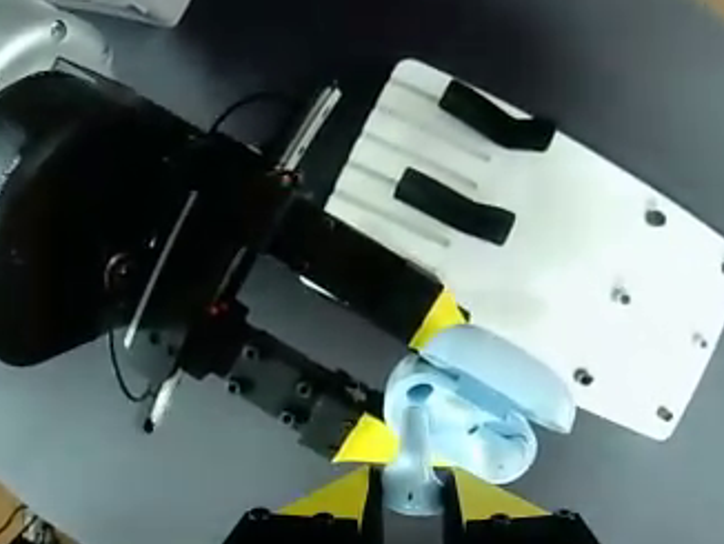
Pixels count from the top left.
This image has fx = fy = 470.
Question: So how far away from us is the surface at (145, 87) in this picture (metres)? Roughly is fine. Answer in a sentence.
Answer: The distance from the camera to the surface at (145, 87) is 0.30 m.

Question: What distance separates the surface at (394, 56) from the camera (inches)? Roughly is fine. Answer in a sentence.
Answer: Relative to the camera, the surface at (394, 56) sits at a depth of 11 in.

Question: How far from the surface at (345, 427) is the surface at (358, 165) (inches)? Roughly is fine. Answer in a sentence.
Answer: In the real scene, the surface at (358, 165) and the surface at (345, 427) are separated by 7 in, point to point.

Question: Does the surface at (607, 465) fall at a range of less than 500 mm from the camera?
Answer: yes

